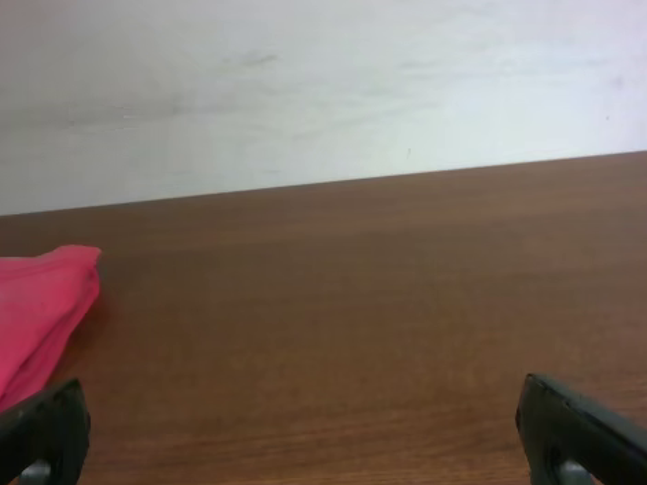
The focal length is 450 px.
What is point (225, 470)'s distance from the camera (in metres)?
0.26

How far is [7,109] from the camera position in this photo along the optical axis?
0.55m

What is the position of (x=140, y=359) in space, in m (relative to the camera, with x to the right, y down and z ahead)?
(-0.146, 0.093, 0.350)

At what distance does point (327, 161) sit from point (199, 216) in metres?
0.19

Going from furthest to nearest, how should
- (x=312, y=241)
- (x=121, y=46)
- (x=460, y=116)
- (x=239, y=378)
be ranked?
(x=460, y=116)
(x=121, y=46)
(x=312, y=241)
(x=239, y=378)

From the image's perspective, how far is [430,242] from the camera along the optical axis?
46.7cm

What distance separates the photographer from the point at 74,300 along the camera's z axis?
0.37 m

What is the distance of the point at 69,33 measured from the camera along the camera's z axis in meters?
0.52

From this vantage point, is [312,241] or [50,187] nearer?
[312,241]

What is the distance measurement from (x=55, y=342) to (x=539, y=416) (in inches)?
14.38

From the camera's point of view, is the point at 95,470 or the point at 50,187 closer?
the point at 95,470

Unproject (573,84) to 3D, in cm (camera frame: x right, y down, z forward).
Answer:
(32.0, -20.3, 58.0)

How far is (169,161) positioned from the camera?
60.1 cm

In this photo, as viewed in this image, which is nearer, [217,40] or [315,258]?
[315,258]

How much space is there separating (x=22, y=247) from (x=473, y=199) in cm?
55.3

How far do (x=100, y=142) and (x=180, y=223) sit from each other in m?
0.16

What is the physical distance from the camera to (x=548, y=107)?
593 millimetres

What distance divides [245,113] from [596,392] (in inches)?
18.74

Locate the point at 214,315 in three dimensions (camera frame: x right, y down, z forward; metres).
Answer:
(-0.096, 0.064, 0.392)

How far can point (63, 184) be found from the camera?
0.61 metres

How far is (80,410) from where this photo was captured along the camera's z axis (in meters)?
0.09

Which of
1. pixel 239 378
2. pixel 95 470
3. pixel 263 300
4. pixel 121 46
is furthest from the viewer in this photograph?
pixel 121 46

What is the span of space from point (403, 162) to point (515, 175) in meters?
0.15
